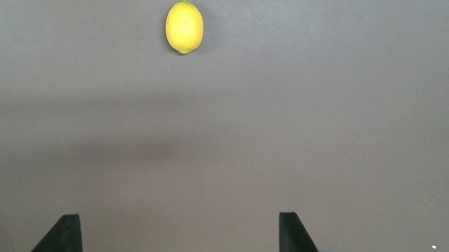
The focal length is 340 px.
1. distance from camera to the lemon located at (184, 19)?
It's roughly 540 millimeters from the lens.
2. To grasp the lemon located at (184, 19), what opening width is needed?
Somewhere near 72 millimeters.
